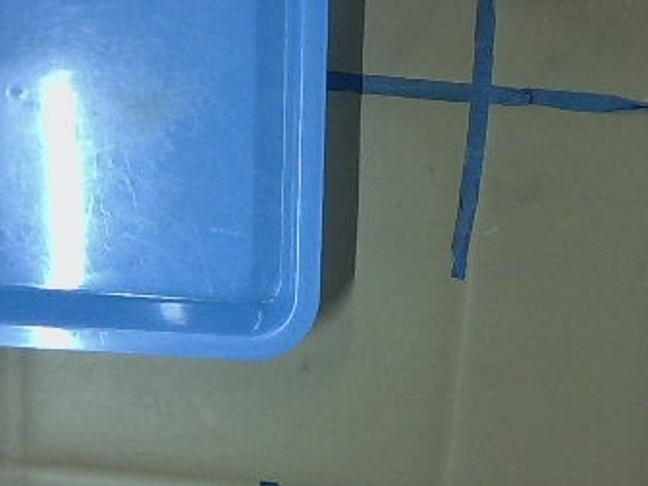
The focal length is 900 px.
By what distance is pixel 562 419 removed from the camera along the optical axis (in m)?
0.502

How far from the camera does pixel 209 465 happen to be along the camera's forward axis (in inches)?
21.17

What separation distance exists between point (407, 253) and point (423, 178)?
0.043 m

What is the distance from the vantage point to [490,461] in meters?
0.514

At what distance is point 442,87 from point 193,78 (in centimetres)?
13.2

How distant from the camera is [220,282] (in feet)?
1.675

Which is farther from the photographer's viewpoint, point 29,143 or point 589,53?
point 29,143

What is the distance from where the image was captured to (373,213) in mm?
490

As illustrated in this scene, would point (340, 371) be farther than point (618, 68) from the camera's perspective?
Yes

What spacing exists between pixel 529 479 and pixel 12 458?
30.1 centimetres

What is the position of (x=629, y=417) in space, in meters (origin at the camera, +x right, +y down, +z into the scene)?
(0.173, 0.100, 0.496)

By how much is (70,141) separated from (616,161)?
29.4 cm

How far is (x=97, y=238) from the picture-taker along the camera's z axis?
20.25 inches

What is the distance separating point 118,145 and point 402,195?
155mm

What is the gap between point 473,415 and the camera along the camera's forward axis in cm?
50.9

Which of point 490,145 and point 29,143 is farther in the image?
point 29,143

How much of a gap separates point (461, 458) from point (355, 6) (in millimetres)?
260

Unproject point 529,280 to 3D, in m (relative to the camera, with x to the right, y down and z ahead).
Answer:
(0.113, 0.021, 0.487)

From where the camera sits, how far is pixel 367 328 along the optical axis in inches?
19.91

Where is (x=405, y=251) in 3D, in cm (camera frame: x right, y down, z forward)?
(4.5, 0.5, 49.3)

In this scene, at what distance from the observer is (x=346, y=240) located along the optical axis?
0.496 m
